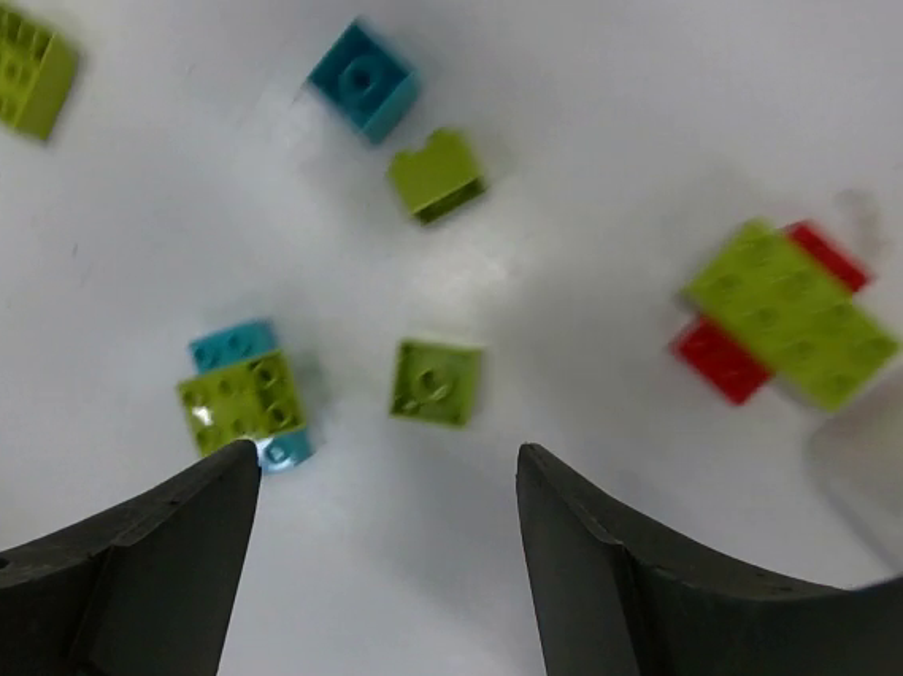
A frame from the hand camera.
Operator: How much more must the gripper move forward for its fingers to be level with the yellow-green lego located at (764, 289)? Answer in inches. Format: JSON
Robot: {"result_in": 2.8}
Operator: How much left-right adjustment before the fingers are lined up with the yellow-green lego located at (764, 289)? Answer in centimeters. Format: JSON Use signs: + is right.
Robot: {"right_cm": 12.2}
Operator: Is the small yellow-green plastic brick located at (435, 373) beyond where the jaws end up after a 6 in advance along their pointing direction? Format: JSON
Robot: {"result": false}
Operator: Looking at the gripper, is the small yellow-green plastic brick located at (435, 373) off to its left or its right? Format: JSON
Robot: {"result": "right"}
